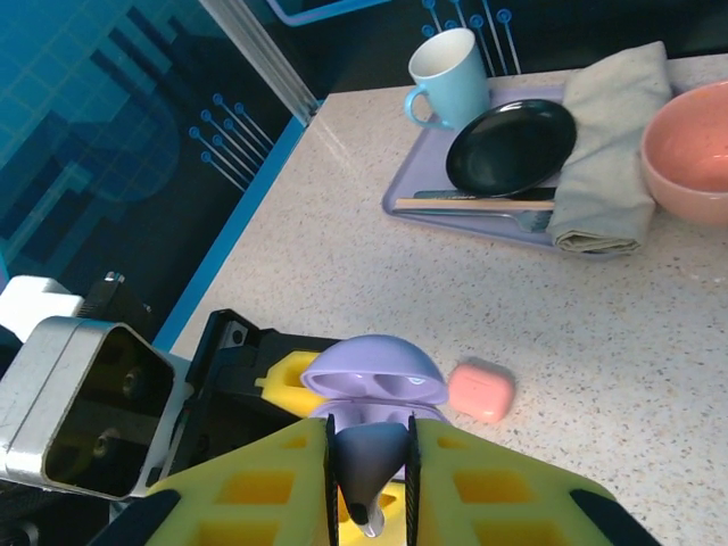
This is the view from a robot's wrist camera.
Report the depth value at the open case near (375, 378). ~13.4 centimeters
At what distance from the camera does the closed pink case near (482, 390) appear? ~39.5 centimeters
distance camera pixel (203, 474) ~6.7 centimeters
Can you tell how far pixel (453, 85) is from the camera? ~52.6 centimeters
Where along the depth axis is pixel (448, 449), counting from the camera? ~7.5 centimeters
